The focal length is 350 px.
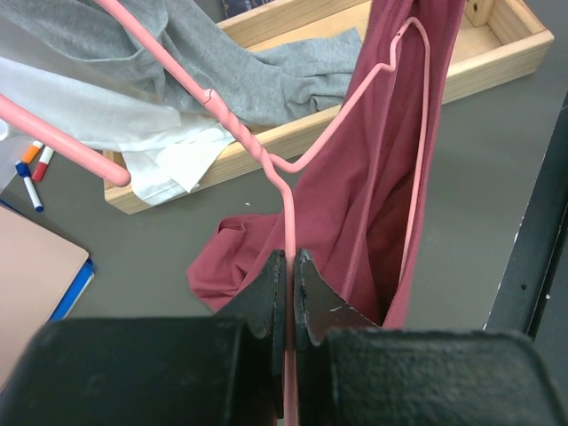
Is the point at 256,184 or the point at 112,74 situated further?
the point at 256,184

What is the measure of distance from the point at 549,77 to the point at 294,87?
1.047 ft

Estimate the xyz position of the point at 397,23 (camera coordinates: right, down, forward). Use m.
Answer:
(0.075, -0.132, 0.238)

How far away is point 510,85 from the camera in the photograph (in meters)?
0.435

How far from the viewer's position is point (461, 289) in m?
0.362

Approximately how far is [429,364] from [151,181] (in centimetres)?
44.4

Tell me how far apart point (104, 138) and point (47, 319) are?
264mm

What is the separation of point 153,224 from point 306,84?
276 mm

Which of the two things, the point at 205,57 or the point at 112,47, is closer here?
the point at 112,47

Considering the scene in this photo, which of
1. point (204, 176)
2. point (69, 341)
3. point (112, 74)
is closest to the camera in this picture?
point (69, 341)

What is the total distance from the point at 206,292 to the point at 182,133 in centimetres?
19.8

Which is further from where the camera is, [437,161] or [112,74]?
[437,161]

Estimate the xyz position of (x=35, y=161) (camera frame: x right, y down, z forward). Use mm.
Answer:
(-416, -85, 564)

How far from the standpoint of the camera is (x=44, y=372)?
31 millimetres

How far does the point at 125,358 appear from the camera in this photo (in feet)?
0.105

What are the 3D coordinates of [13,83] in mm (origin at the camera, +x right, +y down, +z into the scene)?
(-211, -100, 263)

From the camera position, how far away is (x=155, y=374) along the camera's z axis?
31 mm

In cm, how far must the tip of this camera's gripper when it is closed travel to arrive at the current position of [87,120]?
28.1

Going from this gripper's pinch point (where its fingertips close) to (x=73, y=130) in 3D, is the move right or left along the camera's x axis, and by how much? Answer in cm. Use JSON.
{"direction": "left", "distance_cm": 20.0}

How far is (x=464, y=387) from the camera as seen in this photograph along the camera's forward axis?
0.030m

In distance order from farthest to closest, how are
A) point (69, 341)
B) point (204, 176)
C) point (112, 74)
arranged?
point (204, 176) > point (112, 74) > point (69, 341)

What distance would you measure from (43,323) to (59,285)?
0.164ft

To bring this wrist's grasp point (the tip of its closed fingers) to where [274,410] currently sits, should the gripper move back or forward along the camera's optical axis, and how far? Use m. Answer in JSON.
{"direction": "back", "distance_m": 0.073}

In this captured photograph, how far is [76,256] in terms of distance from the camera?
0.467m

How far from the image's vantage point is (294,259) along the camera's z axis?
0.131 metres

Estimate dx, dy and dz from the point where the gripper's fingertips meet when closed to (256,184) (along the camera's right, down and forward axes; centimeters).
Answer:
(-4.3, -5.8, 31.2)

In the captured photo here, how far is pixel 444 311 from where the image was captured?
358 millimetres
